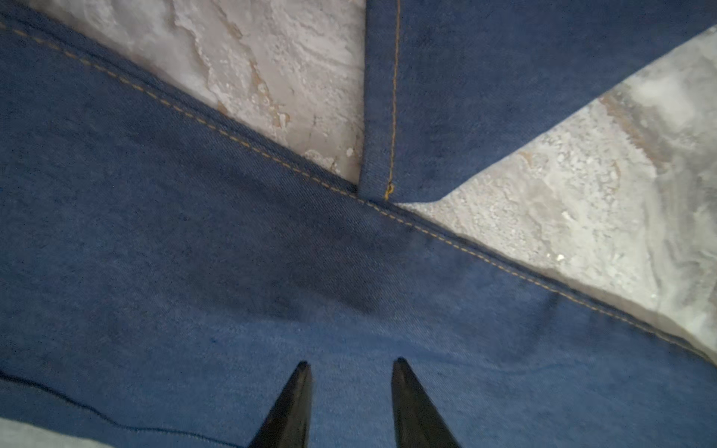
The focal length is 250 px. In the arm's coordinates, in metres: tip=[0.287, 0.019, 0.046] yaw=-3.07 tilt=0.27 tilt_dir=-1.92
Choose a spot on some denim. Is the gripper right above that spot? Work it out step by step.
Denim: at (198, 263)
Going straight down, the gripper lands at: (341, 327)
Error right in the image ≈ -0.064 m
Error up in the image ≈ 0.033 m
Image right, in the arm's axes = (cos(yaw), sin(yaw)) = (cos(-3.07), sin(-3.07)) = (-0.997, -0.072)
Image up, in the arm's axes = (-sin(yaw), cos(yaw)) = (0.072, -0.997)
Move = error right × image right + error up × image up = -0.064 × (-0.997, -0.072) + 0.033 × (0.072, -0.997) = (0.066, -0.028) m
New position = tip + move = (0.287, 0.019) + (0.066, -0.028) = (0.353, -0.009) m
Distance to move = √(0.066² + (-0.028)²) = 0.072 m
Lined up (within 0.02 m)? 0.072 ≥ 0.02, so no
